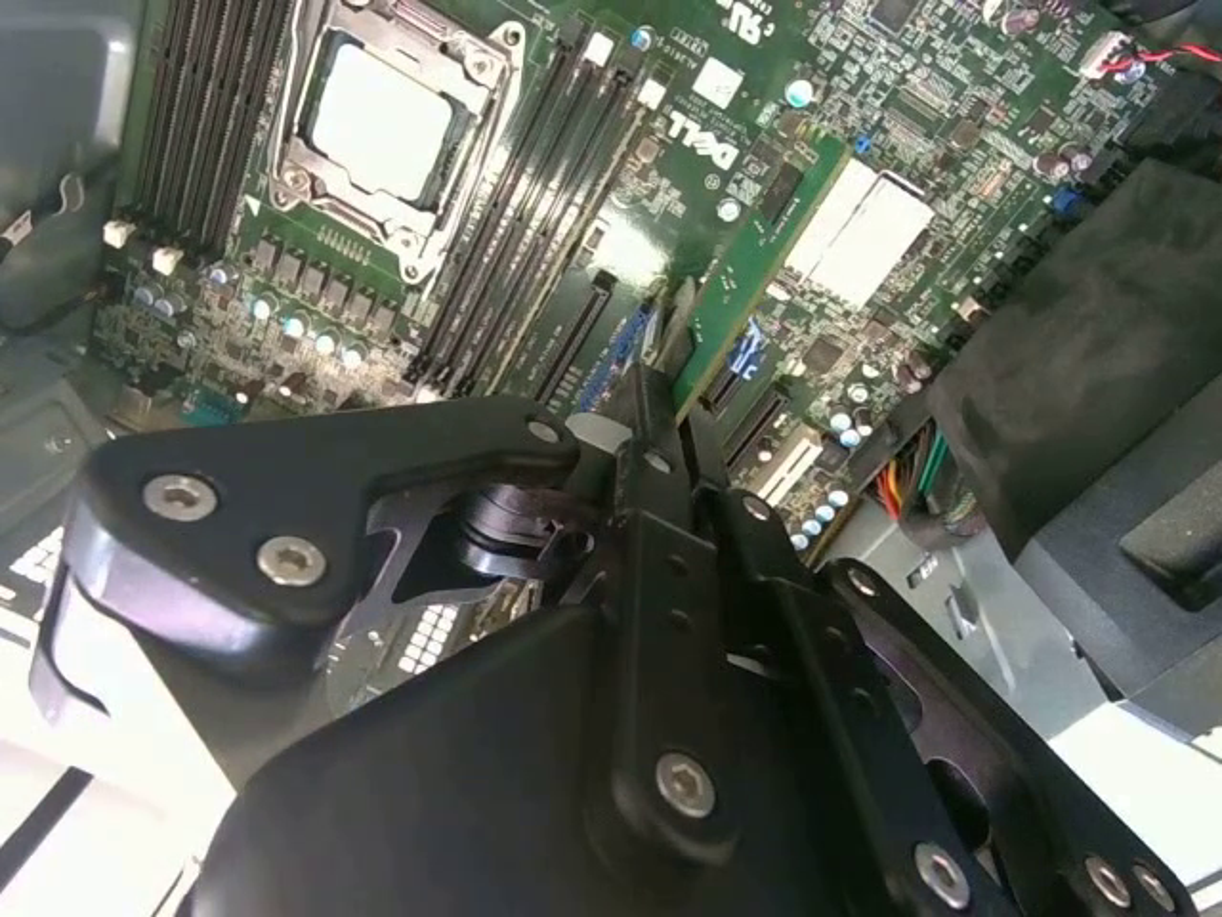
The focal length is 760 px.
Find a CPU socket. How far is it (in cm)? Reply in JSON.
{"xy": [405, 96], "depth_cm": 25.7}
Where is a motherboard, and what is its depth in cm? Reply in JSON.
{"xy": [405, 201], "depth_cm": 27.8}
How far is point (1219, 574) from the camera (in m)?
0.164
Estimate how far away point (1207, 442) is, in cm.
16.2
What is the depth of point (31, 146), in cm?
25.2
